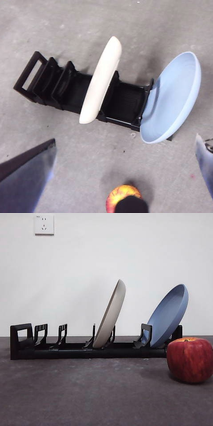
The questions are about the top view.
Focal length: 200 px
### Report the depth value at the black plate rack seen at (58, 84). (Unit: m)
Somewhere near 0.509 m.

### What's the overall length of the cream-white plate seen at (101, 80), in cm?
Probably 17.7 cm.

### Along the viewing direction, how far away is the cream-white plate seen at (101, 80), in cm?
That's 34.6 cm.

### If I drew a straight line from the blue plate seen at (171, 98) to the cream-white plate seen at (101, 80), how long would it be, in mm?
They're about 167 mm apart.

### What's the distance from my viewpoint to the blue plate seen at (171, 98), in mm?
The depth is 433 mm.

